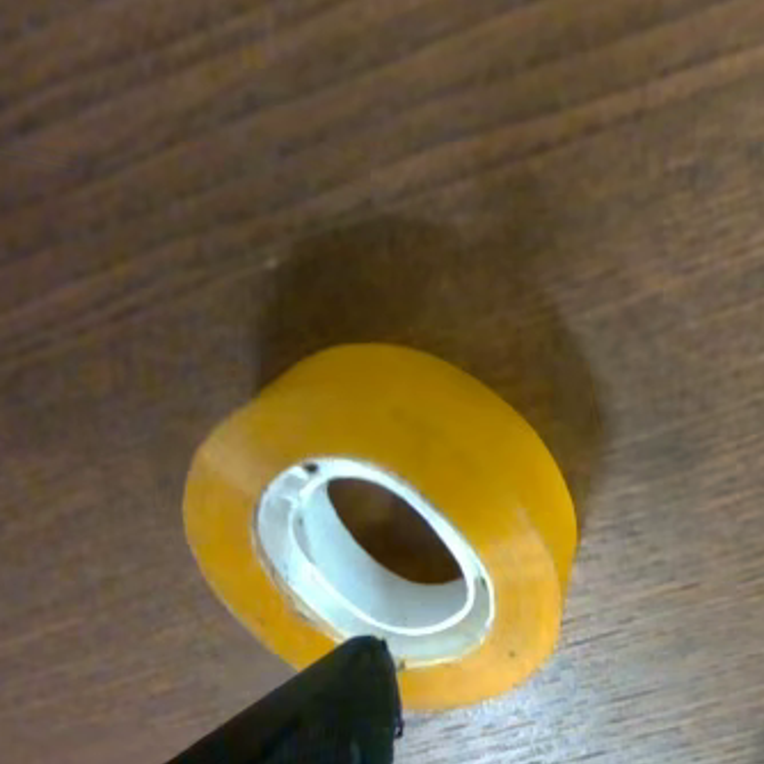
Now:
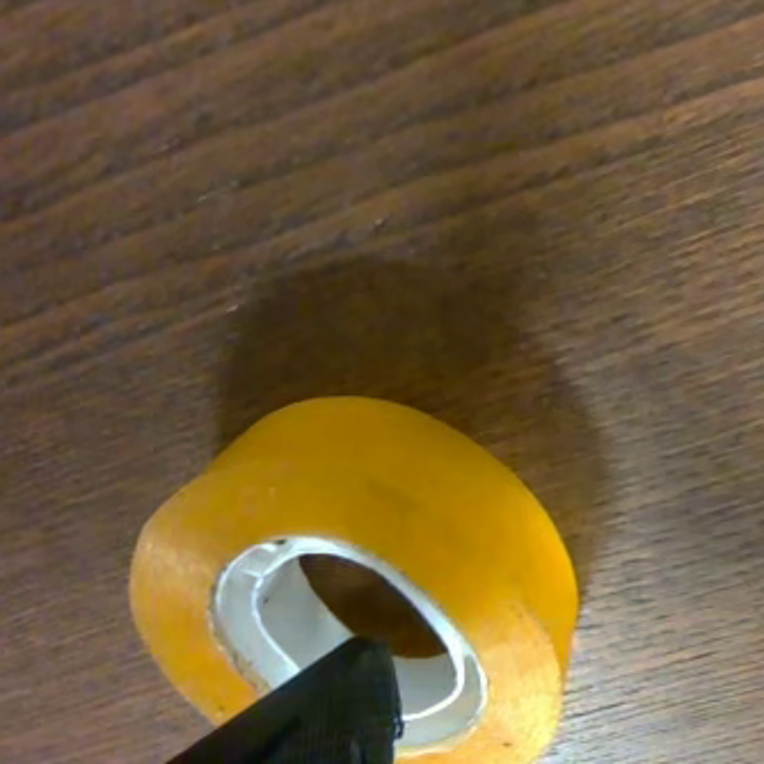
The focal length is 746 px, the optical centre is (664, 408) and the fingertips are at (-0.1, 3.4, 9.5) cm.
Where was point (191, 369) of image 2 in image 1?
[234, 319]
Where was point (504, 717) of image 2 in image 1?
[510, 630]
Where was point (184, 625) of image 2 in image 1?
[227, 544]
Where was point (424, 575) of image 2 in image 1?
[442, 501]
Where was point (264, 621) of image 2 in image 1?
[299, 539]
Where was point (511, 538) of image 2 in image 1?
[517, 469]
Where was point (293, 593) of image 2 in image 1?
[325, 514]
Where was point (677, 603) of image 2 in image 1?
[667, 535]
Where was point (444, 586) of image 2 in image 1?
[460, 512]
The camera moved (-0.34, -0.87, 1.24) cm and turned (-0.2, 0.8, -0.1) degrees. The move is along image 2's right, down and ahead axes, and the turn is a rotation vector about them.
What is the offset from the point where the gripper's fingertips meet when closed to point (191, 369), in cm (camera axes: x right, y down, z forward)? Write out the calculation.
In image 1: (234, 319)
Lens distortion: small
Without the rotation = (234, 319) rotated by (0.2, -0.8, 0.1) degrees = (220, 315)
Disparity in y = 315 - 369 = -54 px
Pixels from centre = 315 - 408 = -93 px
Depth = (focal length * move down - pixels from centre * move ahead) / disparity = (746 * (-0.87) - (-93) * 1.24) / (-54) = (-649.02 - (-115.32)) / (-54) = -533.7 / (-54) = 9.9 cm
Right of the camera = (x - centre x) * depth / focal length = (191 - 664) * 9.9 / 746 = -6.3 cm
Down from the camera = (y - centre y) * depth / focal length = (369 - 408) * 9.9 / 746 = -0.5 cm
Offset = (right, down, depth) - fingertips = (-6.3, -0.5, 9.9) - (-0.1, 3.4, 9.5) = (-6.2, -3.9, 0.4) cm
Would the fingertips close on that exact spot? no
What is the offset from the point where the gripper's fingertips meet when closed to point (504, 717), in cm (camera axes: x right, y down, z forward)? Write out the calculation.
In image 1: (510, 630)
Lens distortion: small
Without the rotation = (510, 630) rotated by (0.2, -0.8, 0.1) degrees = (499, 628)
Disparity in y = 628 - 717 = -89 px
Pixels from centre = 628 - 408 = 220 px
Depth = (focal length * move down - pixels from centre * move ahead) / disparity = (746 * (-0.87) - 220 * 1.24) / (-89) = (-649.02 - 272.8) / (-89) = -921.82 / (-89) = 10.4 cm
Right of the camera = (x - centre x) * depth / focal length = (504 - 664) * 10.4 / 746 = -2.2 cm
Down from the camera = (y - centre y) * depth / focal length = (717 - 408) * 10.4 / 746 = 4.3 cm
Offset = (right, down, depth) - fingertips = (-2.2, 4.3, 10.4) - (-0.1, 3.4, 9.5) = (-2.1, 0.9, 0.9) cm
Would the fingertips close on that exact spot? maybe
